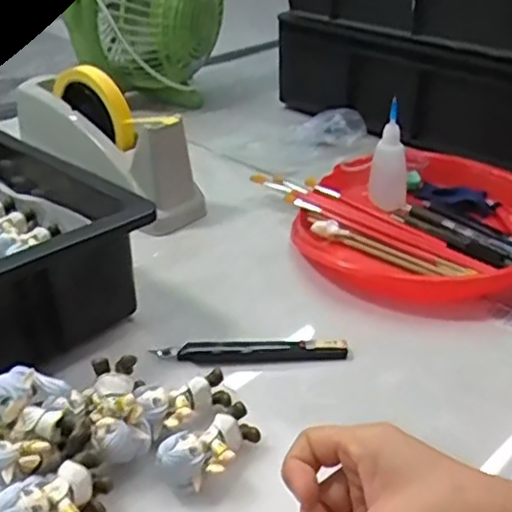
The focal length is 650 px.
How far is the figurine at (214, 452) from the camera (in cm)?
37.5
